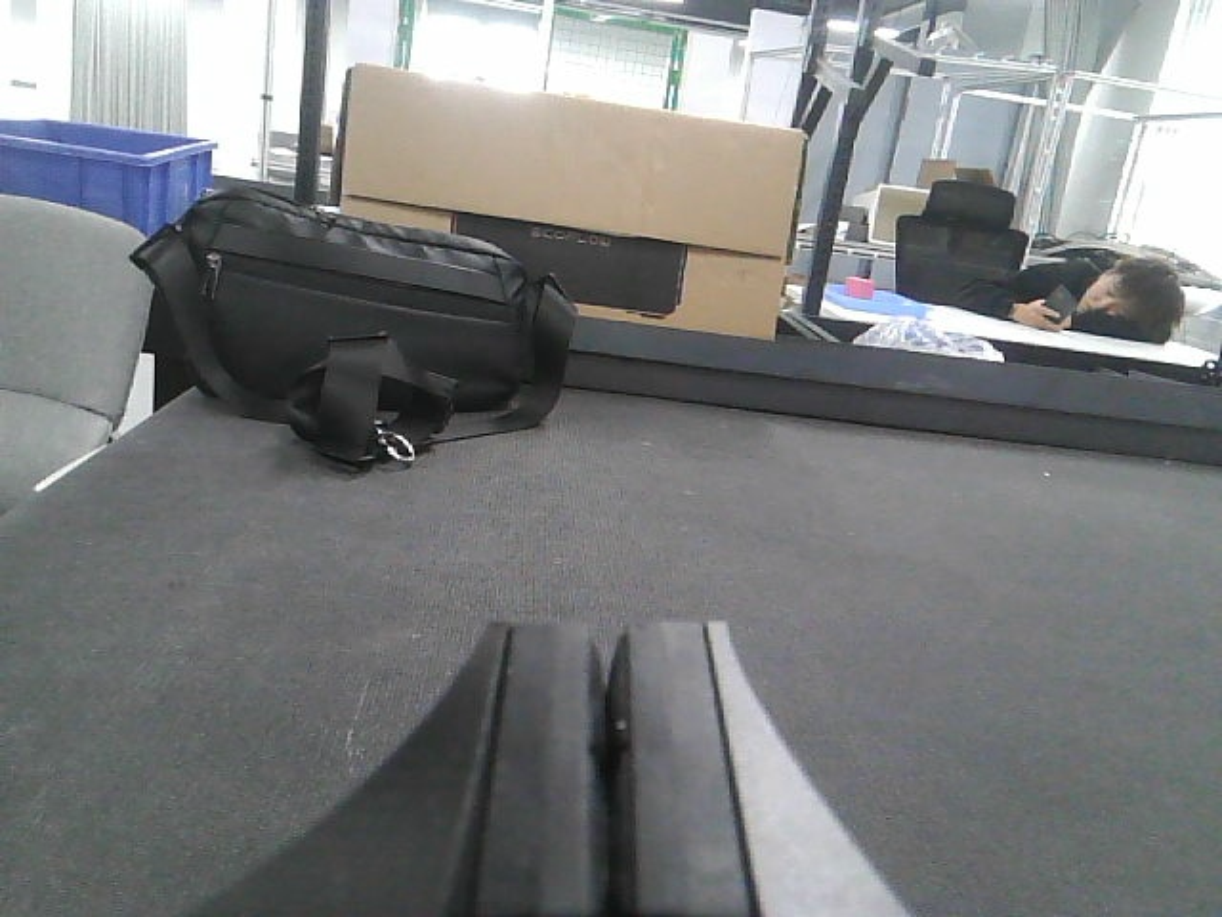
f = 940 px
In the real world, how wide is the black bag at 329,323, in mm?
323 millimeters
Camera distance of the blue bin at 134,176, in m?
1.387 meters
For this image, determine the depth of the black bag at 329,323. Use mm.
763 millimeters
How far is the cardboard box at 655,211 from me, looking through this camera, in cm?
92.2 centimeters
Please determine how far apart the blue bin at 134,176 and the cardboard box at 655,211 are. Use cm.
87.7 centimeters
